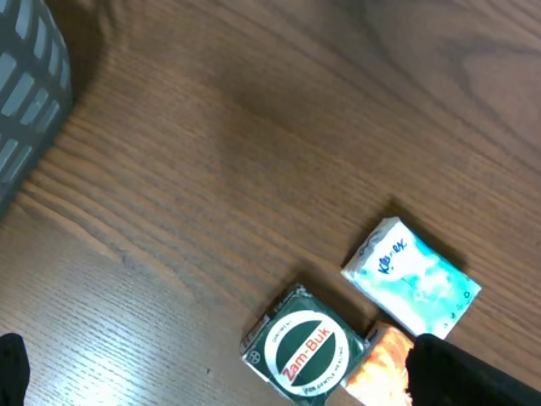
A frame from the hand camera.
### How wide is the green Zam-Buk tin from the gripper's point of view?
~0.067 meters.

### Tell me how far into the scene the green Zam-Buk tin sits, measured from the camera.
~0.261 meters.

